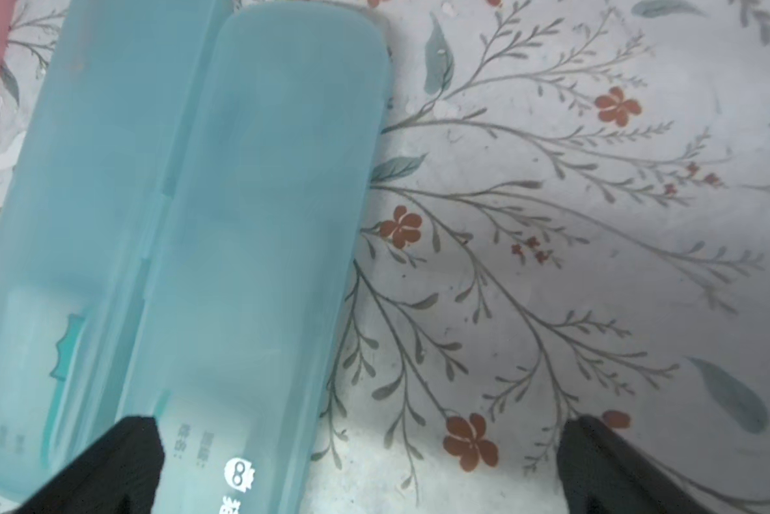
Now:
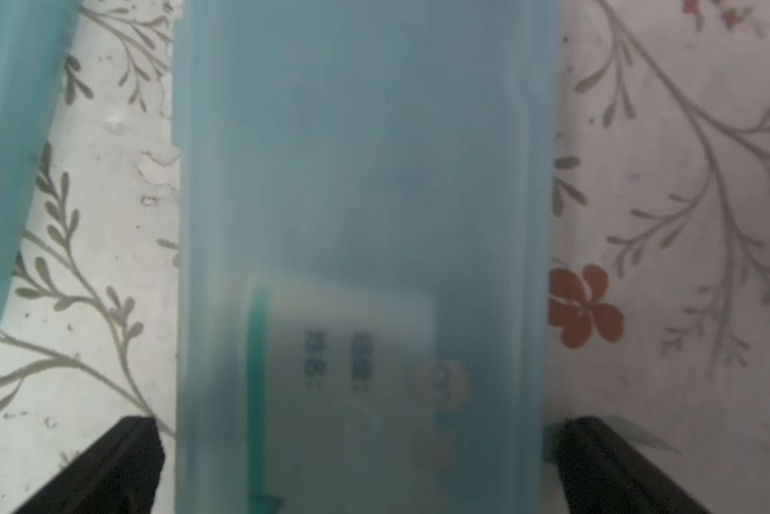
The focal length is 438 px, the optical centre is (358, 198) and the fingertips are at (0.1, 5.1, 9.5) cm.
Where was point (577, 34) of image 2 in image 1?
[453, 267]
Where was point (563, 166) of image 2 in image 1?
[451, 348]
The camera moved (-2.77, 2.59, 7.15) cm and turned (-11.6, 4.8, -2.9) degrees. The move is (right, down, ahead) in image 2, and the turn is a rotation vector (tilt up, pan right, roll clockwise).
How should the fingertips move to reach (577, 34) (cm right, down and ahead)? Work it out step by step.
Match in image 1: (453, 267)
Lens distortion: small
With the camera's turn undone = (453, 267) rotated by (11.6, -4.8, 2.9) degrees = (413, 181)
Shift in x = 413 - 577 = -164 px
Pixels from centre = 413 - 358 = 55 px
Depth = (focal length × move right - pixels from centre × move ahead) / shift = (438 × (-2.77) - 55 × 7.15) / (-164) = (-1213.26 - 393.25) / (-164) = -1606.51 / (-164) = 9.8 cm
Right of the camera ≈ 4.9 cm
Down from the camera ≈ -3.4 cm
Offset = (right, down, depth) - fingertips = (4.9, -3.4, 9.8) - (0.1, 5.1, 9.5) = (4.8, -8.5, 0.3) cm
If I closed now, would that point be between the fingertips? no
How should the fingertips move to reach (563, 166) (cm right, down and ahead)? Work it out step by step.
Match in image 1: (451, 348)
Lens distortion: small
With the camera's turn undone = (451, 348) rotated by (11.6, -4.8, 2.9) degrees = (405, 256)
Shift in x = 405 - 563 = -158 px
Pixels from centre = 405 - 358 = 47 px
Depth = (focal length × move right - pixels from centre × move ahead) / shift = (438 × (-2.77) - 47 × 7.15) / (-158) = (-1213.26 - 336.05) / (-158) = -1549.31 / (-158) = 9.8 cm
Right of the camera = (x - centre x) × depth / focal length = (563 - 358) × 9.8 / 438 = 4.6 cm
Down from the camera = (y - centre y) × depth / focal length = (166 - 198) × 9.8 / 438 = -0.7 cm
Offset = (right, down, depth) - fingertips = (4.6, -0.7, 9.8) - (0.1, 5.1, 9.5) = (4.5, -5.8, 0.3) cm
If I closed now, would that point be between the fingertips? no
